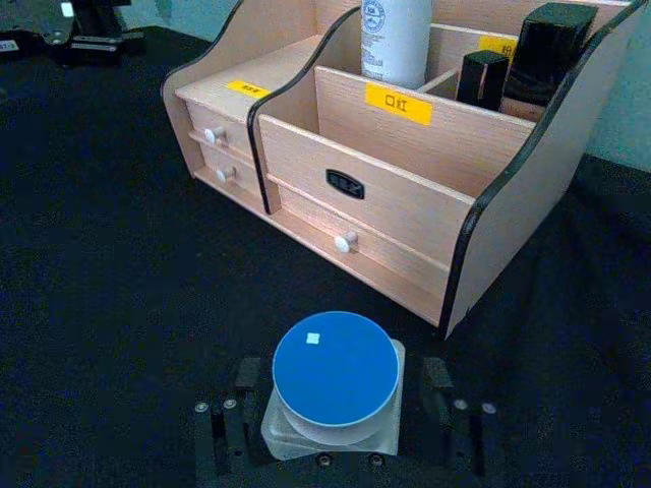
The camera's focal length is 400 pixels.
Prompt: The blue-lidded jar at pixel 336,381 or the spot at 513,453: which one is farther away from the camera?
Response: the spot at 513,453

Prompt: the depth at the spot at 136,427, in inches?
Response: 8.3 inches

Prompt: If I'm looking through this camera, how far away is the spot at 480,71, in inches?
Response: 8.9 inches

Prompt: Estimate depth: the spot at 351,133. I need it in inches.
Response: 11.7 inches

Prompt: Compared with the spot at 406,56, is the spot at 35,217 closer to the camera? Reply YES or NO.
Response: NO

Prompt: The spot at 389,347 is how far from the camera, in inches?
Response: 6.6 inches

Prompt: How far is the spot at 136,427 located from the blue-lidded jar at pixel 336,381, in inches?
Response: 4.9 inches

